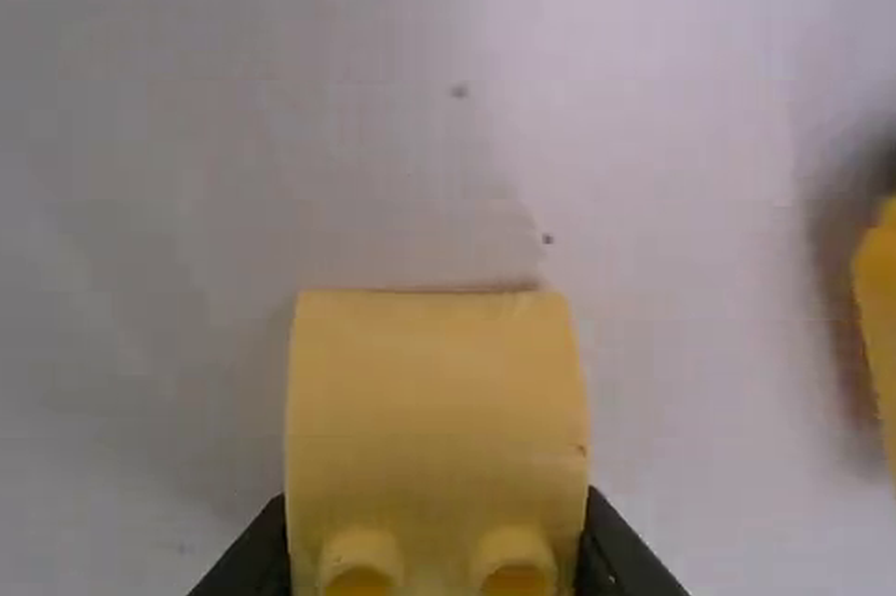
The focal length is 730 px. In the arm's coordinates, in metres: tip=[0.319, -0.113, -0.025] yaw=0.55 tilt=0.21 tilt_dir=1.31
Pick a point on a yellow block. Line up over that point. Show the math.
Yellow block: at (434, 408)
Spot straight below the gripper: (435, 529)
Error right in the image ≈ -0.002 m
Error up in the image ≈ 0.026 m
Image right, in the arm's axes = (cos(yaw), sin(yaw)) = (cos(0.55), sin(0.55)) = (0.853, 0.523)
Image up, in the arm's axes = (-sin(yaw), cos(yaw)) = (-0.523, 0.853)
Move = error right × image right + error up × image up = -0.002 × (0.853, 0.523) + 0.026 × (-0.523, 0.853) = (-0.015, 0.021) m
Goal = tip + move = (0.319, -0.113) + (-0.015, 0.021) = (0.304, -0.092) m
Length of the move = √((-0.015)² + 0.021²) = 0.026 m
Lined up before moving (within 0.02 m)? 0.026 ≥ 0.02, so no
